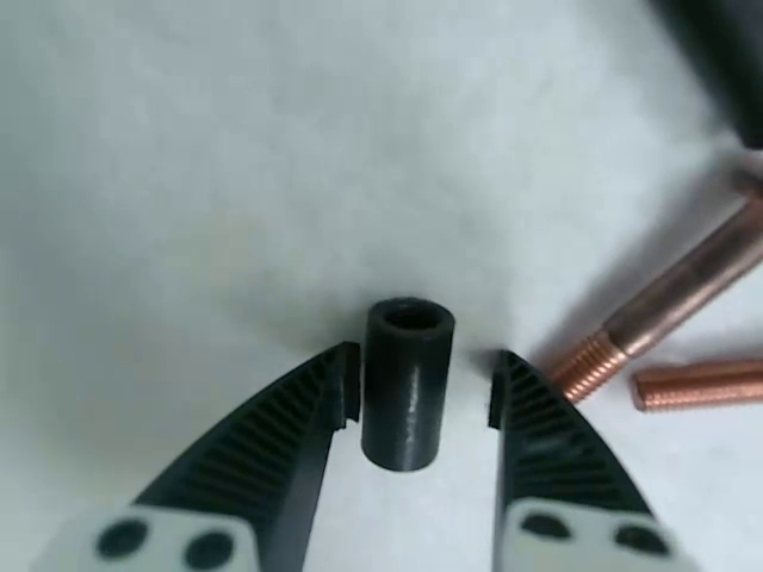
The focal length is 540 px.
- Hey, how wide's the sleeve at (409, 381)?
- Around 0.8 inches
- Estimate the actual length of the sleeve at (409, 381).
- Around 1.7 inches
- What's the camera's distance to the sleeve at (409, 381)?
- Around 4.7 inches
